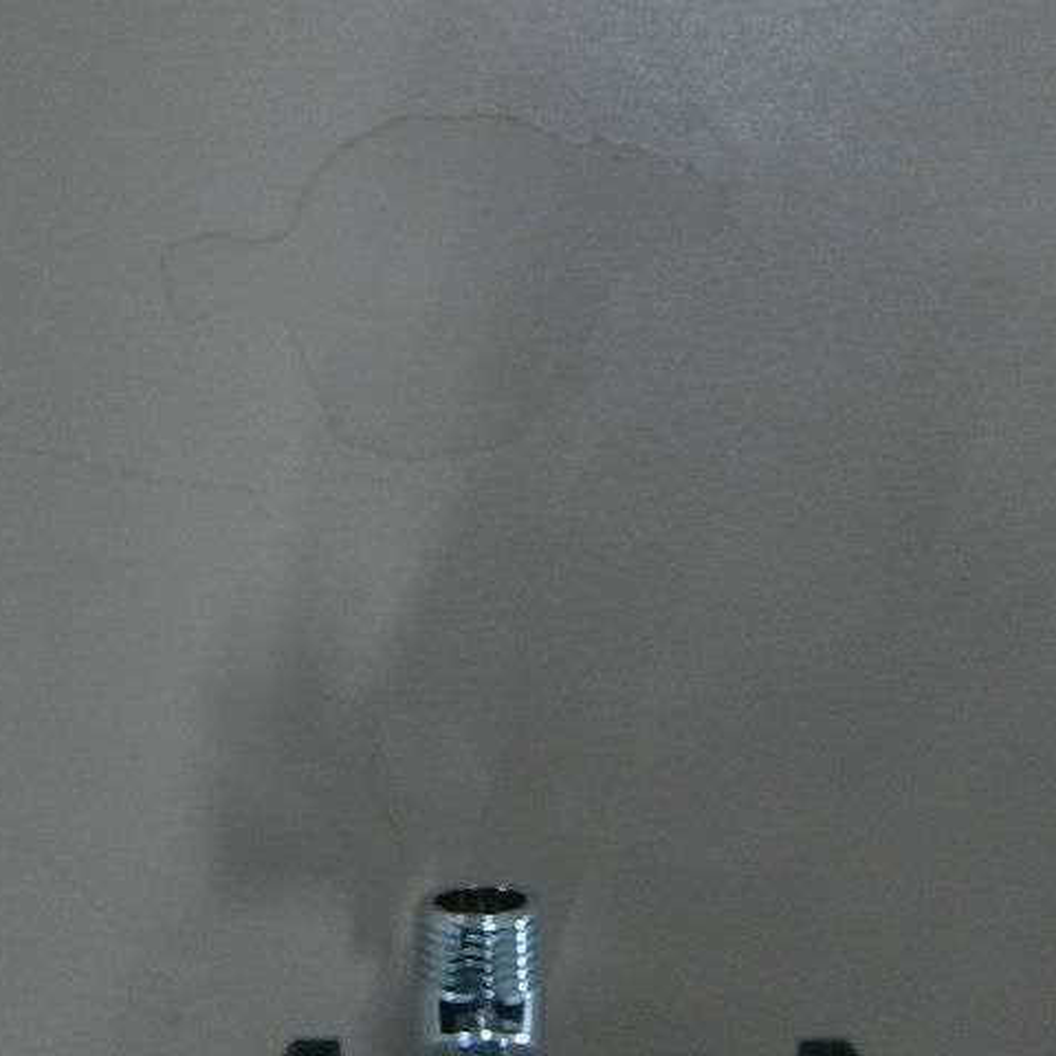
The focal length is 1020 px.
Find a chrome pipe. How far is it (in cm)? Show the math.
Position in the image: (478, 951)
Edge pixels: (416, 970), (540, 970)
Size in the image = 540 - 416 = 124 px
Actual size ≈ 1.9 cm
Depth = focal length × actual size / size in the image = 1020 × 1.9 / 124 = 15.6 cm
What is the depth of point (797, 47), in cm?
19.4
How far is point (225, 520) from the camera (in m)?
0.192
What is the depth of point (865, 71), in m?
0.194
